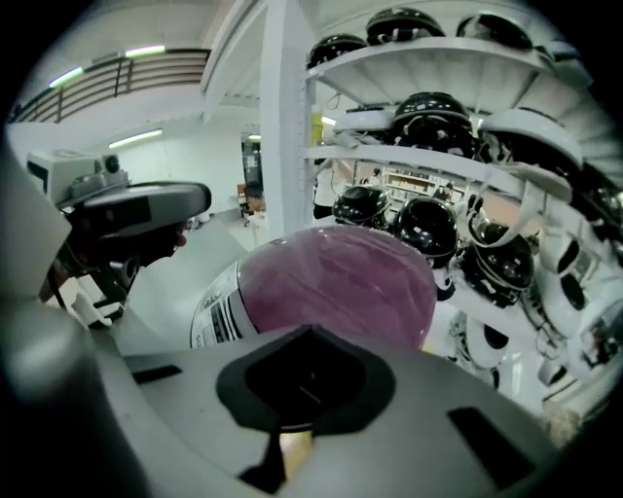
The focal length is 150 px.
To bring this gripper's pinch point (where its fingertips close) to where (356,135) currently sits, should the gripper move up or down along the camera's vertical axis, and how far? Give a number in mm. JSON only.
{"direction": "up", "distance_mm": 501}

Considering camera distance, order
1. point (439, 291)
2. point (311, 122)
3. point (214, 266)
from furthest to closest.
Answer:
point (214, 266) > point (311, 122) > point (439, 291)

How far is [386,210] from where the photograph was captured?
0.857 metres

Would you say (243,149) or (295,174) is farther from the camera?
(243,149)

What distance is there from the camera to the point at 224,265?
1751mm

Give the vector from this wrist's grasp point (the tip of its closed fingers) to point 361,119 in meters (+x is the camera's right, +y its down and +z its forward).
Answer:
(0.202, -0.571, 0.340)

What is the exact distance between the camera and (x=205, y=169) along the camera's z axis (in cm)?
294.9

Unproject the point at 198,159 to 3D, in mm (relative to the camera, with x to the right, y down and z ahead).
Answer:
(-2784, -2242, 2708)

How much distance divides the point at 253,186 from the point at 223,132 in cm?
166.7

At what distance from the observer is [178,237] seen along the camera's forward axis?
128 millimetres

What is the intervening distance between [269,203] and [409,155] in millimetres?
801

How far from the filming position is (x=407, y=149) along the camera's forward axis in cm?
36.4

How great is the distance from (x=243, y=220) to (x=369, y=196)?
12.829 ft

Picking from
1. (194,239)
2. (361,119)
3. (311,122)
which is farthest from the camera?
(194,239)

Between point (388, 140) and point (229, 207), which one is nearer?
point (388, 140)

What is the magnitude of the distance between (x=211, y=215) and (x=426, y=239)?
447.9cm

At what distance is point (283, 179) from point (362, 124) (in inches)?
18.39

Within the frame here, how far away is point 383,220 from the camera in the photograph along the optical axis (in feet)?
2.787

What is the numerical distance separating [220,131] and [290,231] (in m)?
4.072

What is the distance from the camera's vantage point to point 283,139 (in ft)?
2.074

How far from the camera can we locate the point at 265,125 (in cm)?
65.5

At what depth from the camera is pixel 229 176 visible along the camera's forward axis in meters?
3.442

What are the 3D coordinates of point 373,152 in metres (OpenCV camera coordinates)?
(0.220, -0.353, 0.446)

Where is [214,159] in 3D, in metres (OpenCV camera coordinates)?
(-2.482, -2.339, 2.984)

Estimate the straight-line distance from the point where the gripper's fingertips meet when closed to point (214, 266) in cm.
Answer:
207.6

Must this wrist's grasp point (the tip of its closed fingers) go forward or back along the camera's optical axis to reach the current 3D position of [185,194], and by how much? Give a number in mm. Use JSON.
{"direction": "back", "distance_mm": 23}

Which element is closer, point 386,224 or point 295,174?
point 295,174
